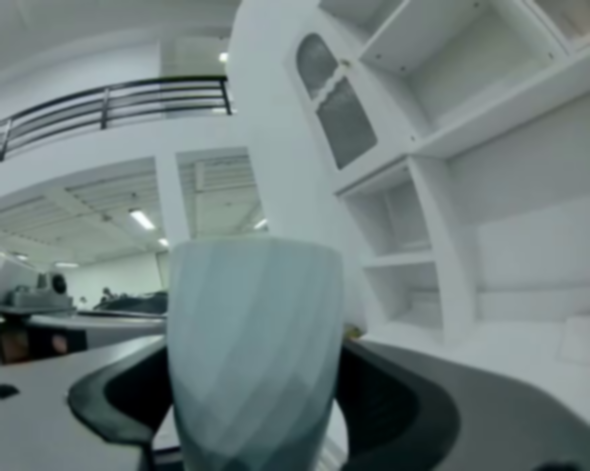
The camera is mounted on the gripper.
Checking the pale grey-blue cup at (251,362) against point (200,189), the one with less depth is the pale grey-blue cup at (251,362).
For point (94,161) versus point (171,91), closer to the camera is point (94,161).
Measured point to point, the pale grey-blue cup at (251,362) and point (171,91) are 3.2 metres apart.
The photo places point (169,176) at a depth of 1.7 metres.
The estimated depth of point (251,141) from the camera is 2.0 metres.
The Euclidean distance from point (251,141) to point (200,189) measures 1.5 metres.
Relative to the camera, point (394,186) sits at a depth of 0.7 metres.
